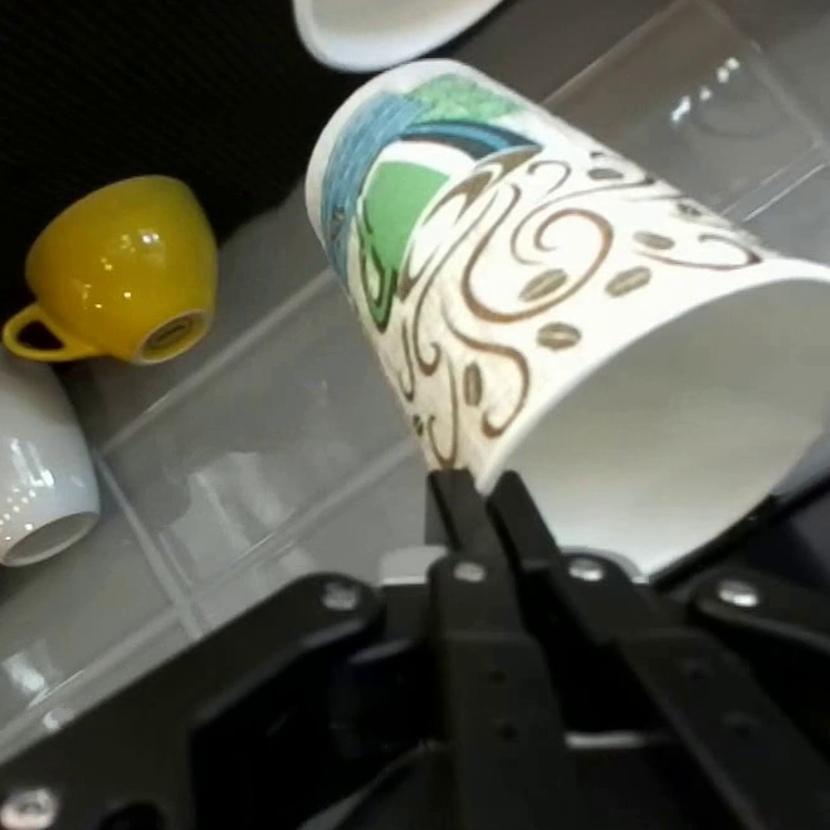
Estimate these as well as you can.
If the image is split into two equal columns numbered 0 and 1 from the left, which holds the yellow cup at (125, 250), column 1 or column 0?
A. column 1
B. column 0
B
Panning which way, right or left, would be sensible if you want the yellow cup centred in the shot?
A. left
B. right
A
